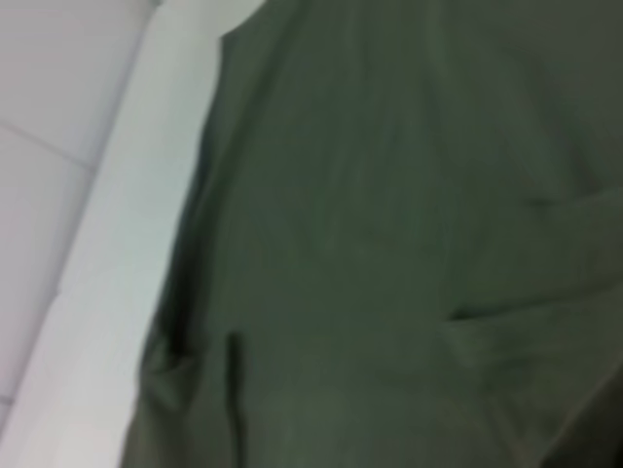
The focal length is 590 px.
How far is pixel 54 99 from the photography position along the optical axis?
3.206ft

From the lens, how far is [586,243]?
0.24 m

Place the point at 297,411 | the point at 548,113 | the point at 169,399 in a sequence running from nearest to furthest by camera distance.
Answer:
1. the point at 548,113
2. the point at 297,411
3. the point at 169,399

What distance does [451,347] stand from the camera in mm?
277

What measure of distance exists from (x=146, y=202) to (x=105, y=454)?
12.16 inches

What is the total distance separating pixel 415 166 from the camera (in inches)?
13.89

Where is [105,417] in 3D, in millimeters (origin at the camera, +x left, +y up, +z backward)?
(197, -169, -554)

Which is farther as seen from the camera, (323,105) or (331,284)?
(323,105)

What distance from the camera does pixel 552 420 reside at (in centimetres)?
22.8

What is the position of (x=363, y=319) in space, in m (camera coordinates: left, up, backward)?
(-0.026, -0.047, -0.331)

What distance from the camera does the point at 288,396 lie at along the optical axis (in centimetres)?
35.4

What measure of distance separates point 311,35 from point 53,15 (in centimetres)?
66.8

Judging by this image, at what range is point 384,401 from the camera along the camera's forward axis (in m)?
0.29

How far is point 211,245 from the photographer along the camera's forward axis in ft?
1.71

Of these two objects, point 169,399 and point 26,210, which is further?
point 26,210

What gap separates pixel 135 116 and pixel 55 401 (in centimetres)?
45.0

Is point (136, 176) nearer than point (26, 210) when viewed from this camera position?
Yes

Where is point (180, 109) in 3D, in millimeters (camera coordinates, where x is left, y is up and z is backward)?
(177, 164, -769)

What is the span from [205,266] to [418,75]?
0.24 meters

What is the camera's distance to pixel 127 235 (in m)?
0.73

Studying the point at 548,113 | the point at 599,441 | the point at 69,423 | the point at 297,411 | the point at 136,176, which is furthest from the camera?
the point at 136,176

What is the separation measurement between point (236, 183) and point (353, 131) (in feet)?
0.51

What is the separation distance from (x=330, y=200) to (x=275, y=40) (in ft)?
0.88
